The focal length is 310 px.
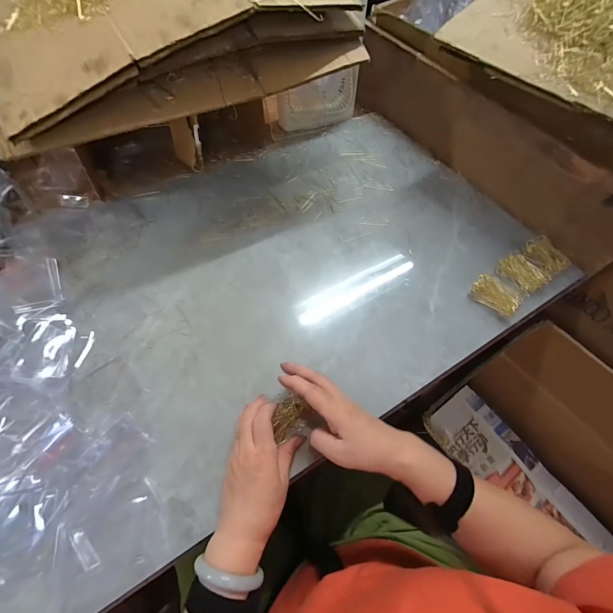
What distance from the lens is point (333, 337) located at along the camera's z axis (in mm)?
462

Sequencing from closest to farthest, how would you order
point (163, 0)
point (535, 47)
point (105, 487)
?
point (105, 487) < point (163, 0) < point (535, 47)

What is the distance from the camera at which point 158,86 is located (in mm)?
441

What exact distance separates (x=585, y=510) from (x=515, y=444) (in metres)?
0.180

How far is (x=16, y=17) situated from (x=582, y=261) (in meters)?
0.965

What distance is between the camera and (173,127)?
23.95 inches

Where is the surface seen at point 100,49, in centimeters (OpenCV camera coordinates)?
(-25.3, -31.6, 39.3)

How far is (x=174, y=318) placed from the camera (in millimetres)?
478

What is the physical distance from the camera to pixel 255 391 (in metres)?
0.418

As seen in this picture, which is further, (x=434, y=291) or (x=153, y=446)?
(x=434, y=291)

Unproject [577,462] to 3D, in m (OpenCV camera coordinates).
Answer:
(0.580, 0.335, 0.646)

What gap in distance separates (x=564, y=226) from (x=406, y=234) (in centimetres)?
28.6

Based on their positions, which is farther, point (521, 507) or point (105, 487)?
point (105, 487)

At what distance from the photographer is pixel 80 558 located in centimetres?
31.4

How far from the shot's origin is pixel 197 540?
335 millimetres

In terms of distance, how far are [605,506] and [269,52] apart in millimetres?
1073

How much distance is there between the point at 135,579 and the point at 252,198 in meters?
0.578

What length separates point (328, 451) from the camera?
12.77 inches

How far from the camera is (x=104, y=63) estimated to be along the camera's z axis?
38.2 centimetres

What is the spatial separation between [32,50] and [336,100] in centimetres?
57.4

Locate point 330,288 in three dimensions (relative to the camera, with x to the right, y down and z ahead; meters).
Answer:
(0.039, -0.030, 0.508)

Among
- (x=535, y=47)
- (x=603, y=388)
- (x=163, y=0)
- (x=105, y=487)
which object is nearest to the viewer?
(x=105, y=487)

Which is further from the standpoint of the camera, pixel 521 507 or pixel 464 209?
pixel 464 209
